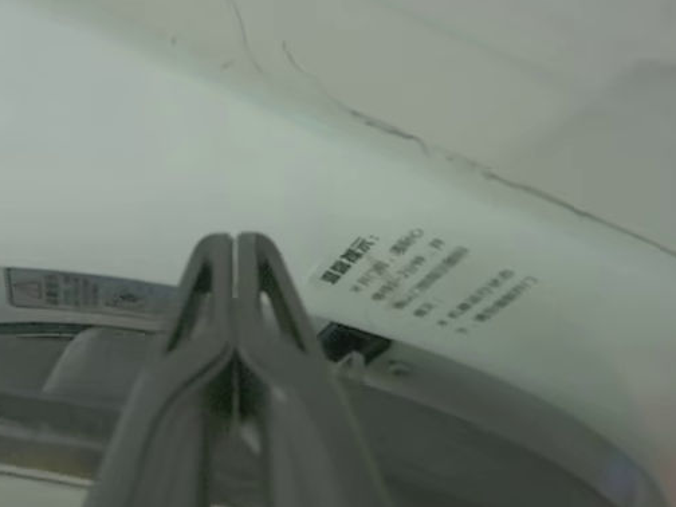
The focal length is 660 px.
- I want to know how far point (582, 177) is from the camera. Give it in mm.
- 175 mm.
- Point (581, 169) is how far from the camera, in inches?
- 7.0 in.
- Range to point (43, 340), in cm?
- 17.7 cm.
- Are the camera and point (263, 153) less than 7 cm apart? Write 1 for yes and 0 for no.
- 0
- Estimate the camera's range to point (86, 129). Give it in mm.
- 133 mm.
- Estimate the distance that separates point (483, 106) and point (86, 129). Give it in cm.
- 9.8 cm.
